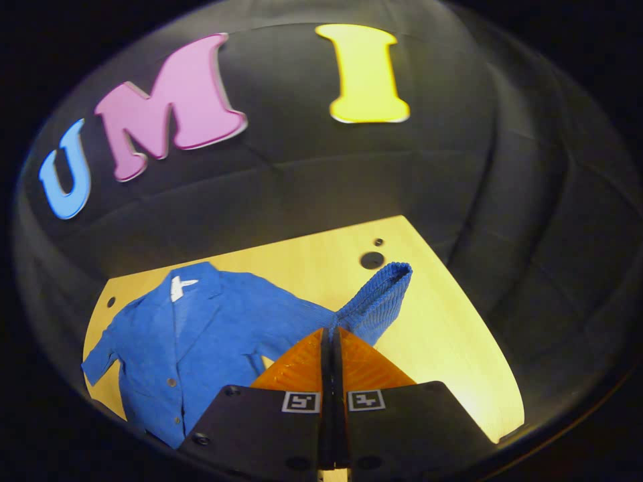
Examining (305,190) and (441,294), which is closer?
(441,294)

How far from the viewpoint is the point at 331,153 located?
403mm

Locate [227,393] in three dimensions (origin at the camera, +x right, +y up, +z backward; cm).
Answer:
(-3.8, -6.7, -5.7)

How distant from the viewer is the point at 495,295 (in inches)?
22.44

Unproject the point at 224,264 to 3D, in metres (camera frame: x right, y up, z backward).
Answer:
(-0.255, -0.069, -0.517)

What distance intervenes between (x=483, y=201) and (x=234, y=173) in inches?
27.88

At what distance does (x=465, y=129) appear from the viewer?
38.0cm

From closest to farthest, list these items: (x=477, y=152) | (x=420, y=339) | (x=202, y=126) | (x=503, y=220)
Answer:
(x=420, y=339), (x=202, y=126), (x=477, y=152), (x=503, y=220)

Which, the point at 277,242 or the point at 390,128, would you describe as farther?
the point at 277,242

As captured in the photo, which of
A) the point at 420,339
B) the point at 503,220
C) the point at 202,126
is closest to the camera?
the point at 420,339

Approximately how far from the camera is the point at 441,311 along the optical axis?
312 millimetres

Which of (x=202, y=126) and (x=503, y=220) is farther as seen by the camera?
(x=503, y=220)

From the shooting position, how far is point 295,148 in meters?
0.384

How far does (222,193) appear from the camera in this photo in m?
0.424

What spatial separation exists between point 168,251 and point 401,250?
0.627 meters

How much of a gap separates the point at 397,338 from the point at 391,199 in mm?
374

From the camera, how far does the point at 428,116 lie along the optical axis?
14.08 inches

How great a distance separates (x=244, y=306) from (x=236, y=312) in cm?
2.3

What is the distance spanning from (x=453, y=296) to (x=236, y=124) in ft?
1.778

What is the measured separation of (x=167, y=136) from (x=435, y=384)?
0.526 metres

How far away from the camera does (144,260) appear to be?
1.682 feet

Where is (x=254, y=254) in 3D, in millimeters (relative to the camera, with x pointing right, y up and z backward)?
(-171, -37, -532)

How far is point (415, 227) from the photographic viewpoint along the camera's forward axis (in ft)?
1.982
